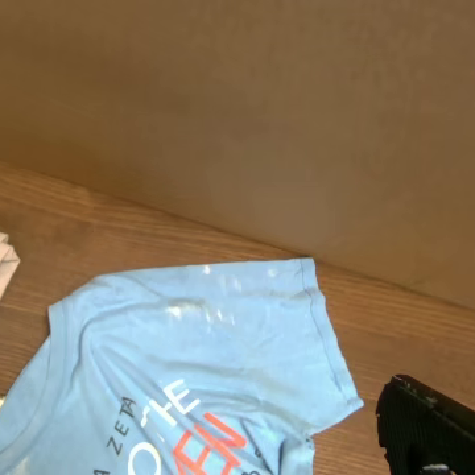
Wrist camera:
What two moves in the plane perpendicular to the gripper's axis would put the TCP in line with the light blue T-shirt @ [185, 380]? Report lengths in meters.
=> 0.01 m to the right / 0.26 m down
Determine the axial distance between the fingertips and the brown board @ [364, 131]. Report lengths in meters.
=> About 0.28 m
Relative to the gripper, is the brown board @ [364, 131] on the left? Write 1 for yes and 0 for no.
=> 0
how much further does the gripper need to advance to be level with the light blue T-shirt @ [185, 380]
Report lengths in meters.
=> About 0.27 m
